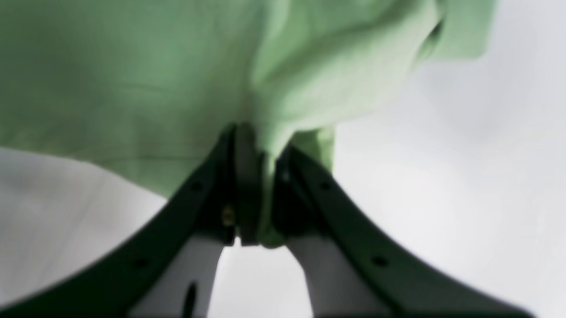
Q: Give the depth of the spot at (311,207) relative to the camera. Give it in m.
A: approximately 0.080 meters
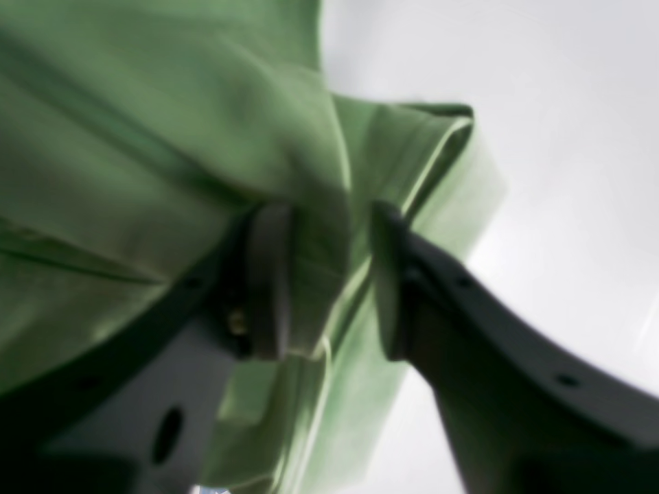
Q: Give the depth of the spot at (529,219) relative to the camera. Give it in m.
A: approximately 0.183 meters
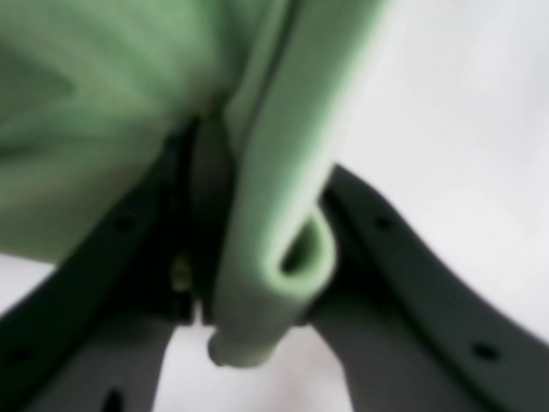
Q: Give the depth of the spot at (488,3) relative to the camera. Give it in m.
A: approximately 0.141 meters
